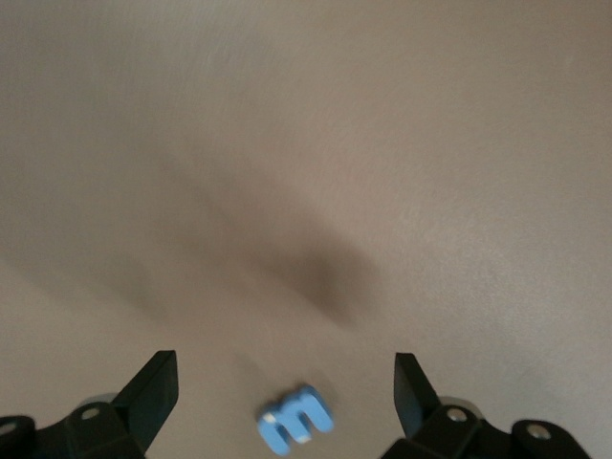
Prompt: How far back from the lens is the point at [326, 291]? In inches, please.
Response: Close to 7.3in.

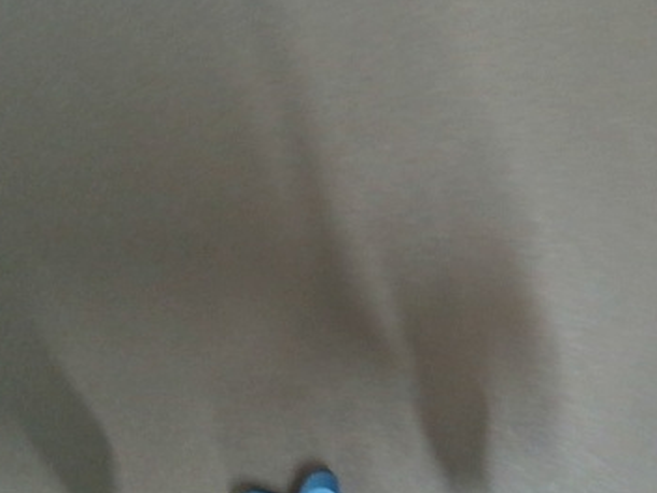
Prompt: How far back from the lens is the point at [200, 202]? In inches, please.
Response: Close to 6.0in.

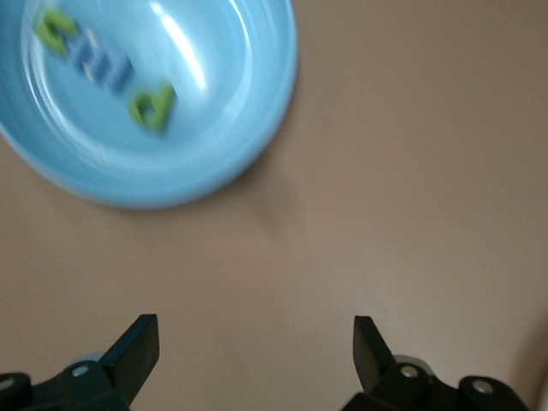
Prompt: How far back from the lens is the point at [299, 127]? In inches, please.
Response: Close to 9.3in.

